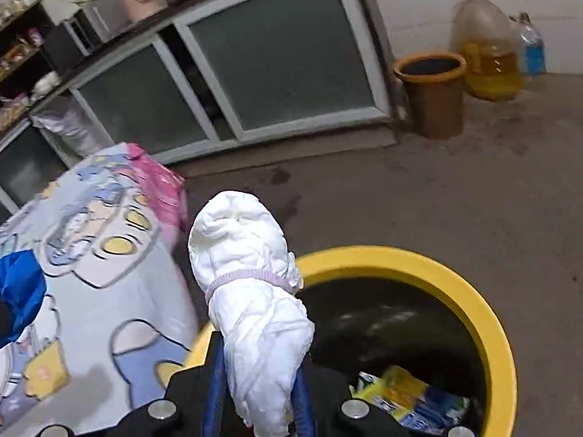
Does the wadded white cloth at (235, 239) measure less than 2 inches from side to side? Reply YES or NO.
YES

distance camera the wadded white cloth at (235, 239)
13.3 centimetres

